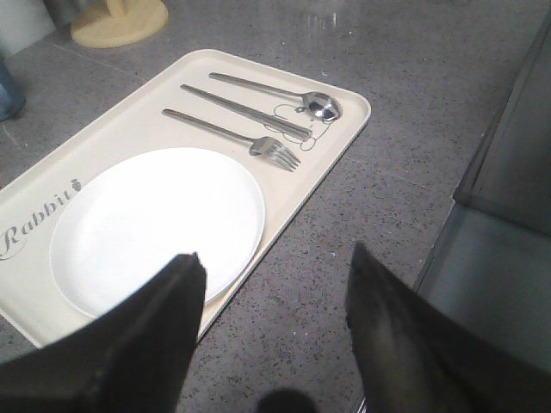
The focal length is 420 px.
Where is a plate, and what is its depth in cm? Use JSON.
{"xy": [164, 204], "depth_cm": 39.9}
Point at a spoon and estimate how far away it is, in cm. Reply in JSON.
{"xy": [320, 105], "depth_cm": 47.5}
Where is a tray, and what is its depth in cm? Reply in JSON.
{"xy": [133, 128], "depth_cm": 48.4}
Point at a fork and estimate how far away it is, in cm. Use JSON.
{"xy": [269, 146], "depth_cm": 43.6}
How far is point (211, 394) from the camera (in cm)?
29.0
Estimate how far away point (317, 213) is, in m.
0.383
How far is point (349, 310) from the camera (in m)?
0.121
